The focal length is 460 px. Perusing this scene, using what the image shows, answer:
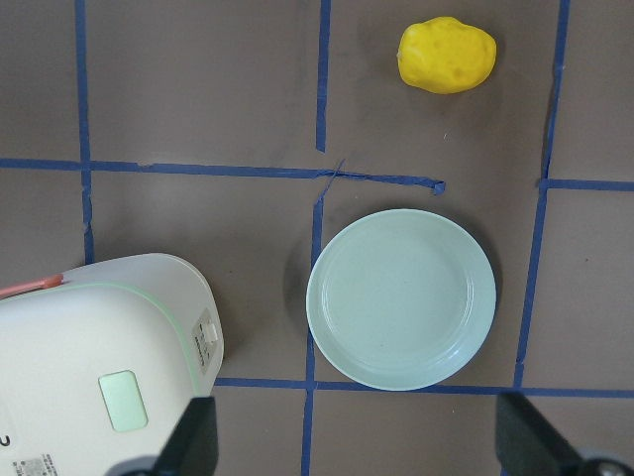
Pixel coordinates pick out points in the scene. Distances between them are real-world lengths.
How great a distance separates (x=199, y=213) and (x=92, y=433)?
0.767 ft

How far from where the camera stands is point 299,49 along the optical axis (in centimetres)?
46.1

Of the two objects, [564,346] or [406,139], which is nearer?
[406,139]

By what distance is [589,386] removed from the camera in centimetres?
53.2

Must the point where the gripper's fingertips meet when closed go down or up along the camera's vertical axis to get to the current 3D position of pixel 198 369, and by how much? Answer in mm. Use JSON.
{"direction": "down", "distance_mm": 50}

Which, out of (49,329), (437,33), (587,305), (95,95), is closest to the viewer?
(49,329)

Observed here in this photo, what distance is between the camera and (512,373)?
0.53 metres

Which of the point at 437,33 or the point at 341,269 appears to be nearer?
the point at 437,33

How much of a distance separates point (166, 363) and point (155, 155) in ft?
0.78

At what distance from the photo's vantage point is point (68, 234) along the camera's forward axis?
0.49 m

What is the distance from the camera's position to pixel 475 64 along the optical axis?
41.7cm

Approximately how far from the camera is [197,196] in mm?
488

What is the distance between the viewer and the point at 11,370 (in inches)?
12.64

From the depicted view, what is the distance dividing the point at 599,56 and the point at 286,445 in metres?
0.55

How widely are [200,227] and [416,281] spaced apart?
241 mm

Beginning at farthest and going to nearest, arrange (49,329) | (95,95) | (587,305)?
(587,305) > (95,95) > (49,329)

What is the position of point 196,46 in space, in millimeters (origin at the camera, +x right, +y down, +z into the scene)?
(-127, -190, 459)

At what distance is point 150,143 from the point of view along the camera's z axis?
47.7cm

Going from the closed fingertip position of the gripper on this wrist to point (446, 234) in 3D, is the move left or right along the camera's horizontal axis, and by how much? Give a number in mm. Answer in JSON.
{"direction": "right", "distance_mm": 118}

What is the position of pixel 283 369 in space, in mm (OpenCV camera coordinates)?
(-45, 154, 524)

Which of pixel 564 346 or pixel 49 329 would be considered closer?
pixel 49 329

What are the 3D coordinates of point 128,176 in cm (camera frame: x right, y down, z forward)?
(-20.6, -6.2, 48.3)

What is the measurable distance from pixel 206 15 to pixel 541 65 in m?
0.34

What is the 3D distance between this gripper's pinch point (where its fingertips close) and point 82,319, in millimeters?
242

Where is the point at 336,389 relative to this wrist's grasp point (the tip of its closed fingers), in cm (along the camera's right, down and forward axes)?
(0.5, 11.8, 36.9)

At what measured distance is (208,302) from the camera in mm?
459

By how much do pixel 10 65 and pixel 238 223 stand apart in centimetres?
27.8
